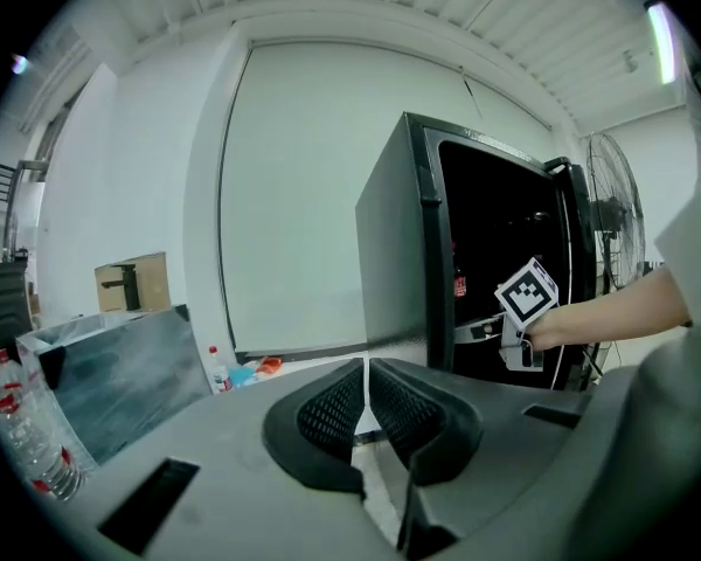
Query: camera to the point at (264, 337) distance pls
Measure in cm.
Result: About 79.4 cm from the camera.
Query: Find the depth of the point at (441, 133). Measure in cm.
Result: Around 14.7 cm.
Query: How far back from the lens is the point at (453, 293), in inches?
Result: Estimated at 6.4 in.
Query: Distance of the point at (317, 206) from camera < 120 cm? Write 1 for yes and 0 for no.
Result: 1
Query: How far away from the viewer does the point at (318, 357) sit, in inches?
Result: 34.8 in or so.
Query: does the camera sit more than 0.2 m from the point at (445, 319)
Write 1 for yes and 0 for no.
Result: 0
